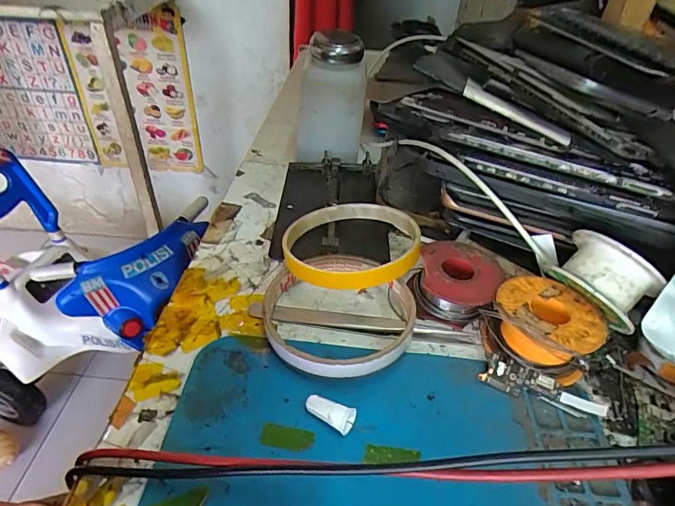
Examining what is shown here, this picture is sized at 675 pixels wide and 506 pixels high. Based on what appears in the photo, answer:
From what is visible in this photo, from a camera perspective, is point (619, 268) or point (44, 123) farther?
point (44, 123)

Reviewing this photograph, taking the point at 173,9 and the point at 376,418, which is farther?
the point at 173,9

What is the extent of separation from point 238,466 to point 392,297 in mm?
134

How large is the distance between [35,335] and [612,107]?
1166mm

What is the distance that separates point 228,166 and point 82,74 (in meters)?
0.53

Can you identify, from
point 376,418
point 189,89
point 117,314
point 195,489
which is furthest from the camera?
point 189,89

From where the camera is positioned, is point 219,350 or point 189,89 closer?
point 219,350

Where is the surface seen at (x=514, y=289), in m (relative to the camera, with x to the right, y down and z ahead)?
(0.095, 0.020, 0.237)

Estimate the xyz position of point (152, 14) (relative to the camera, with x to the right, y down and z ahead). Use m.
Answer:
(-0.536, -0.692, 1.270)

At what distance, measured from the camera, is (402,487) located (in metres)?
0.18

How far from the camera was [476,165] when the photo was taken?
29.1cm

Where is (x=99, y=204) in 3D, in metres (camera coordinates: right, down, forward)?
(-0.915, -0.187, 1.684)

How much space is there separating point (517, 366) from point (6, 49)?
1.71 m

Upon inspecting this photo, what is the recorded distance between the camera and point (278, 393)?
20.8 cm

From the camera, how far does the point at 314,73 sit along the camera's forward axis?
34.6 cm

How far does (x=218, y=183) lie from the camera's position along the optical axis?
1.59 meters

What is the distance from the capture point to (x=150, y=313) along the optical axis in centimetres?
87.0

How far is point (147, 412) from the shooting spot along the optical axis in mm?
199

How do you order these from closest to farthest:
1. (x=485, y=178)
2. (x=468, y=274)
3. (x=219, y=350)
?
(x=219, y=350) < (x=468, y=274) < (x=485, y=178)

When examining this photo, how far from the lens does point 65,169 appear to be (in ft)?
5.31

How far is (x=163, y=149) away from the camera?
5.061 ft

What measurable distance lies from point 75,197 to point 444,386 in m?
1.83

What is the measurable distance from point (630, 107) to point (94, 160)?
1.68m
